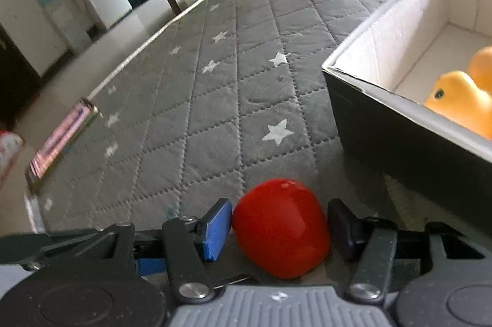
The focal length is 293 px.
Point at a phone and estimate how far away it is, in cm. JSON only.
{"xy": [62, 138], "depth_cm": 34.4}
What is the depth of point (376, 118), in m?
0.134
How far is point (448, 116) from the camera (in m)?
0.139
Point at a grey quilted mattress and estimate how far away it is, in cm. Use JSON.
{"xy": [216, 115], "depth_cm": 26.4}
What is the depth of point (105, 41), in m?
3.227
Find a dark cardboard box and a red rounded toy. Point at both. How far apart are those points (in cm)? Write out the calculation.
Dark cardboard box: pixel (428, 150), depth ≈ 11.6 cm
Red rounded toy: pixel (281, 226), depth ≈ 13.3 cm
Difference across the image ≈ 7.4 cm
Depth difference = 13.3 − 11.6 = 1.7 cm
Distance = √(difference across the image² + depth difference²) = √(7.4² + 1.7²) = 7.6 cm
